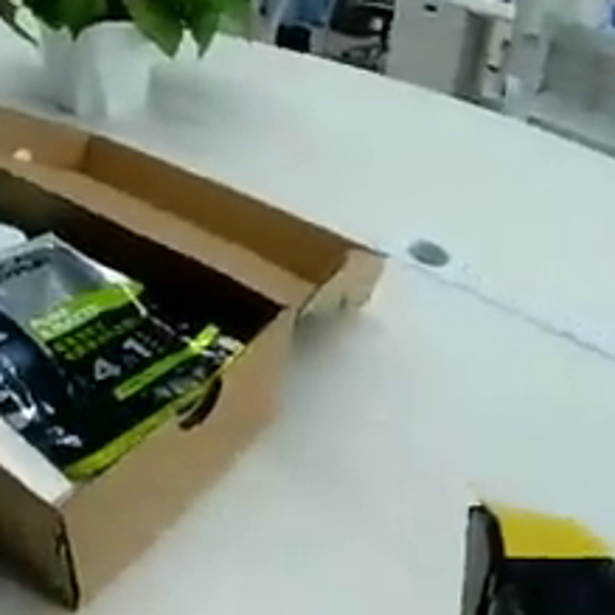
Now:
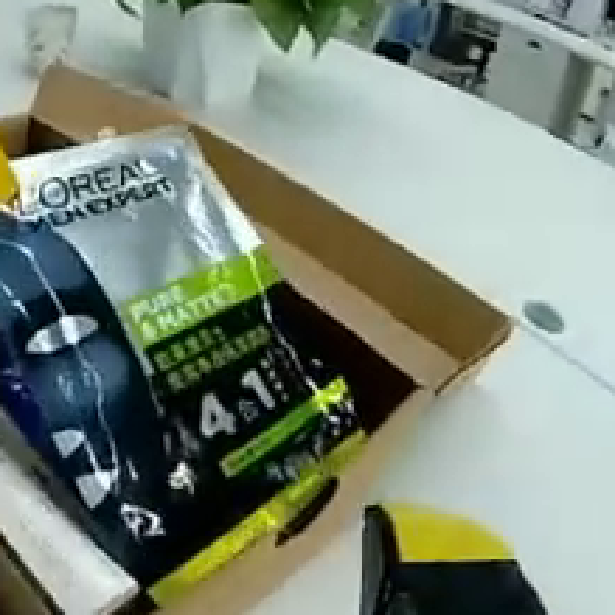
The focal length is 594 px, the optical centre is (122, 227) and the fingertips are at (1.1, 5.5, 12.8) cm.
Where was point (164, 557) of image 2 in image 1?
[78, 452]
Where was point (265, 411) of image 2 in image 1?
[144, 359]
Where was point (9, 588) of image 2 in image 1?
out of view
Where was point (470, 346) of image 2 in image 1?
[325, 270]
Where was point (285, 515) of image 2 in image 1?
[181, 412]
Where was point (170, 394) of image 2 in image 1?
[68, 363]
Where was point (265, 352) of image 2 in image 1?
[140, 328]
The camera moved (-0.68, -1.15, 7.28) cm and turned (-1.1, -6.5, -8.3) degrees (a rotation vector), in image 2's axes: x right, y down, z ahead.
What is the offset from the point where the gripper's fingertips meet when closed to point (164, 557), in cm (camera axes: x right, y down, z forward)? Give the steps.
Same point in image 1: (78, 452)
Lens distortion: too large to triangulate
Depth ≈ 16.0 cm
Right of the camera ≈ 1.3 cm
Down from the camera ≈ 10.0 cm
Offset = (right, down, depth) - fingertips = (1.3, 10.0, 16.0) - (1.1, 5.5, 12.8) = (0.2, 4.5, 3.2) cm
Between the fingers? no
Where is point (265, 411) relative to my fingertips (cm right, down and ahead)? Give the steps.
Same point in image 1: (144, 359)
Lens distortion: too large to triangulate
Depth ≈ 19.8 cm
Right of the camera ≈ 5.0 cm
Down from the camera ≈ 6.5 cm
Offset = (right, down, depth) - fingertips = (5.0, 6.5, 19.8) - (1.1, 5.5, 12.8) = (3.9, 1.0, 7.0) cm
Between the fingers? no
